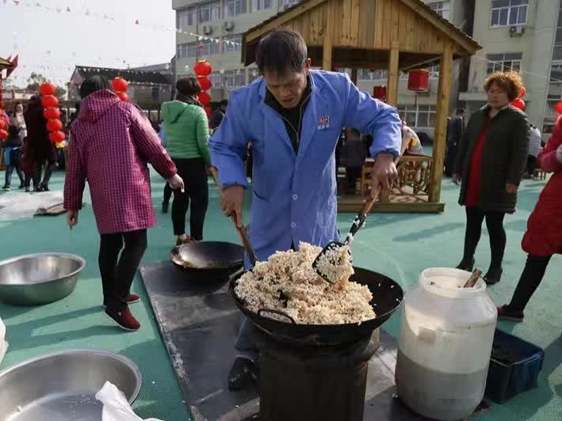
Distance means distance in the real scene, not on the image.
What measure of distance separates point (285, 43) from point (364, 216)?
812mm

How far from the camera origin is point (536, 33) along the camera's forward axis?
2247cm

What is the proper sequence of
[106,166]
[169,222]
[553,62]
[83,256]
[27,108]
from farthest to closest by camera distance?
1. [553,62]
2. [27,108]
3. [169,222]
4. [83,256]
5. [106,166]

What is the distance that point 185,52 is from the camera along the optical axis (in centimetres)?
3813

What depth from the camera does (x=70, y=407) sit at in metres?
2.38

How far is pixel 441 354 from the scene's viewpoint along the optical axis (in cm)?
217

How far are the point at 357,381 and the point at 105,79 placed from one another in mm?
2627

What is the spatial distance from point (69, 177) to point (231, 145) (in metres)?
1.50

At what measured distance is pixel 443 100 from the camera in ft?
23.2

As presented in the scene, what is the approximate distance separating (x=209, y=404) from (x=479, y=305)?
1.50 meters

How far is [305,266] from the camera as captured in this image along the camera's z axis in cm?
188

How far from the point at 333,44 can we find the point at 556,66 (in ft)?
69.4

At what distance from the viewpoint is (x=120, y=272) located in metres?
3.15

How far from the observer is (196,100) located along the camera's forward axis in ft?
16.3

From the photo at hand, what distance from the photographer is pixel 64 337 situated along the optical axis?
309cm

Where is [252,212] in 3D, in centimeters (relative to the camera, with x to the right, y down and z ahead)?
(-16, 1, 250)

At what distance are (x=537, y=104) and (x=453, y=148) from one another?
51.2ft

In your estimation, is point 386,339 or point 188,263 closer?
point 386,339

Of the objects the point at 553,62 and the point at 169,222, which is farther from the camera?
the point at 553,62

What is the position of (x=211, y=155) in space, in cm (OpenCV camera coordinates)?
(-37, -29, 230)

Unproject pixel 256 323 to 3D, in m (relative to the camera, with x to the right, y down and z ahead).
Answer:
(-0.10, 0.44, 1.71)

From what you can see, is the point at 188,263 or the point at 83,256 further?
the point at 83,256

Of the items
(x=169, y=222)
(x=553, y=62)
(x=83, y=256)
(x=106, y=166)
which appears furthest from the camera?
(x=553, y=62)
